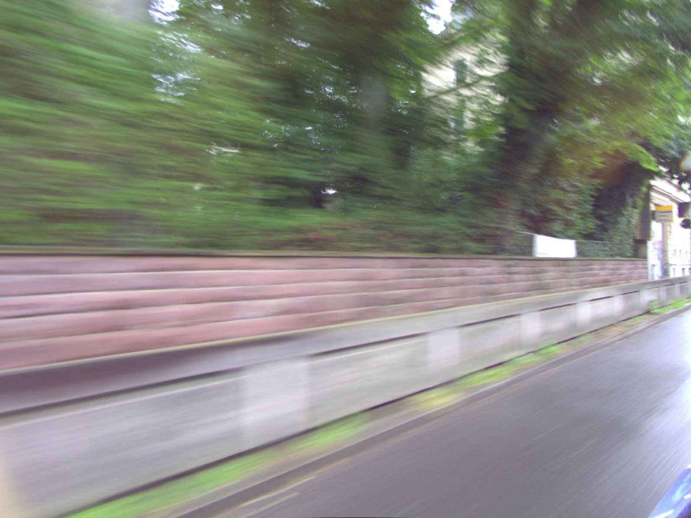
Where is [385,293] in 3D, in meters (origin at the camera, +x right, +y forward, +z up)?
(0.63, 6.81, -0.52)

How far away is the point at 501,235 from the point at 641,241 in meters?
12.2

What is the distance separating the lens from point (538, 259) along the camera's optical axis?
10683 mm

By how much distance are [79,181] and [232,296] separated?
6.42ft

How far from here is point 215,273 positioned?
4.94 metres

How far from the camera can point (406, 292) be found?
23.5ft

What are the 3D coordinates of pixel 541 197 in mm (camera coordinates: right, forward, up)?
(5595, 12030, 1670)

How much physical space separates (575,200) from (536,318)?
31.8 feet

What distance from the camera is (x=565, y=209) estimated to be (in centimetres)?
1351

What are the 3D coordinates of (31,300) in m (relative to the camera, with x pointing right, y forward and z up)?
(-2.73, 3.82, -0.35)

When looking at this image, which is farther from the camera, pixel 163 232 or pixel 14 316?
pixel 163 232

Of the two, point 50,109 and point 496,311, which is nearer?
point 50,109

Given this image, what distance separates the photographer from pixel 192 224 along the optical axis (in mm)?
5288

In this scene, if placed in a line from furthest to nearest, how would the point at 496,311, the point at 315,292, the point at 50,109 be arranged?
the point at 315,292 > the point at 496,311 > the point at 50,109

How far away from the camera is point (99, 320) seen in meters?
4.11

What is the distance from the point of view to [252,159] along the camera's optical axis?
5.95 metres

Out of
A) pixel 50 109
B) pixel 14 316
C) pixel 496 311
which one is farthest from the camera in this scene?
pixel 496 311

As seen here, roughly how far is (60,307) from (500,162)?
927cm

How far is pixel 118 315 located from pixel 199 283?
871 mm

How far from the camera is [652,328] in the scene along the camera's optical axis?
8966mm

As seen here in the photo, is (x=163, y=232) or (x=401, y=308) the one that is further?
(x=401, y=308)

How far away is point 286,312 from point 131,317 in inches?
73.1

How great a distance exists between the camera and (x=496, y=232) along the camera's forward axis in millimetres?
10412
